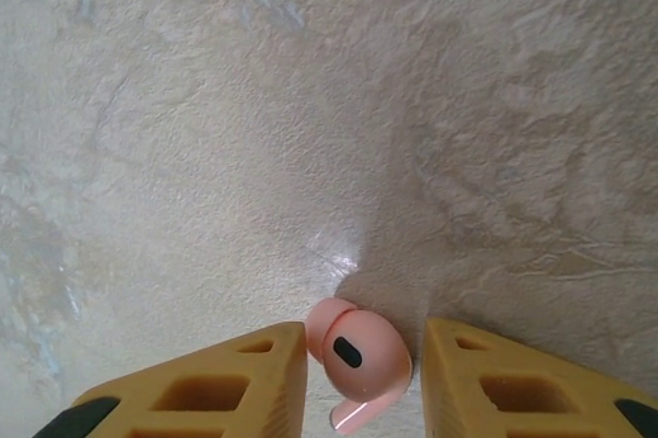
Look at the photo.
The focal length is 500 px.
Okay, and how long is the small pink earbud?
about 0.9 inches
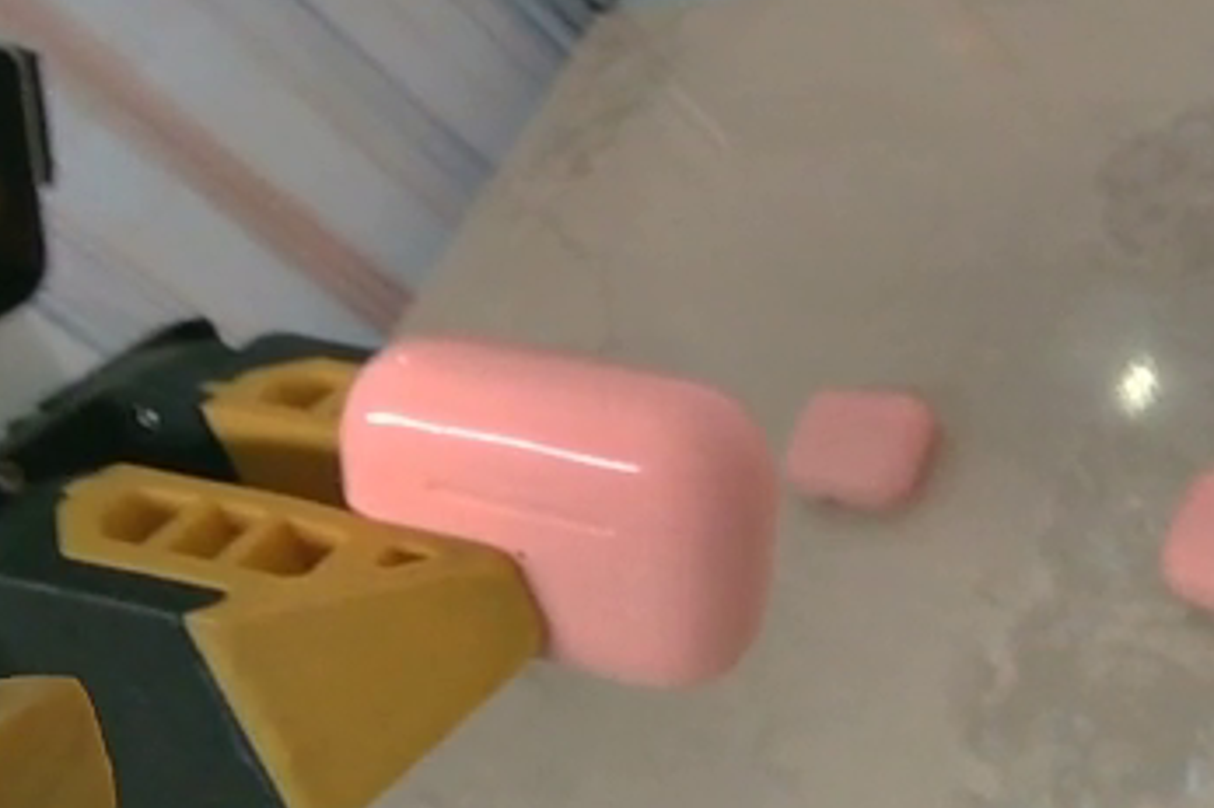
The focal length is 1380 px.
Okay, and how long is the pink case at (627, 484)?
about 2.3 inches
